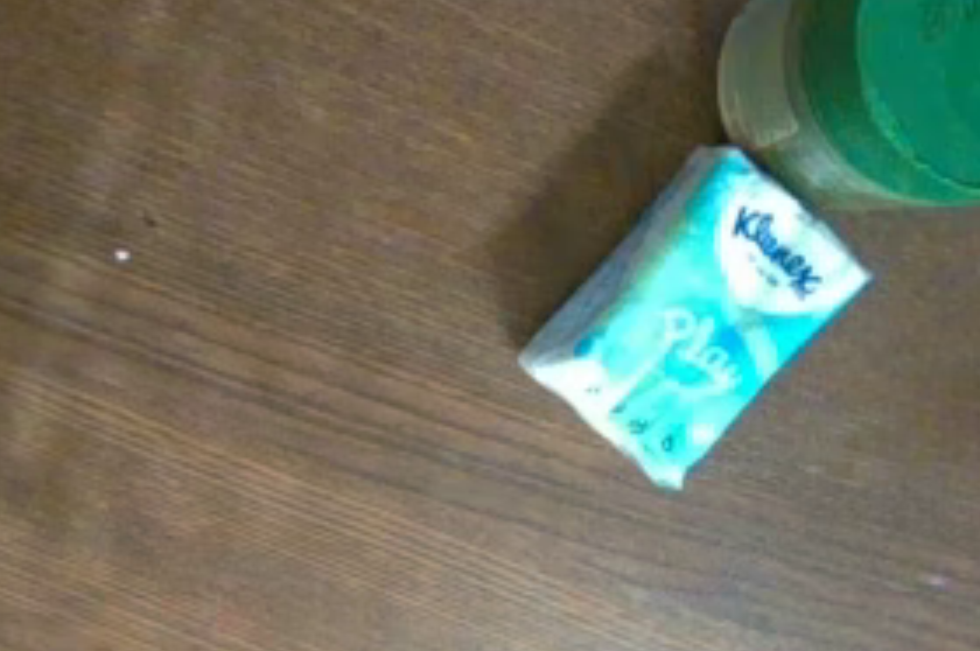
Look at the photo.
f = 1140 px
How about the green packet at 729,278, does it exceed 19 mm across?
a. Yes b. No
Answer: a
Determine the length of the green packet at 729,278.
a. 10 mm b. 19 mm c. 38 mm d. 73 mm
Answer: d
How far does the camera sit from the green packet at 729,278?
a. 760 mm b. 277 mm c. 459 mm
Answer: b
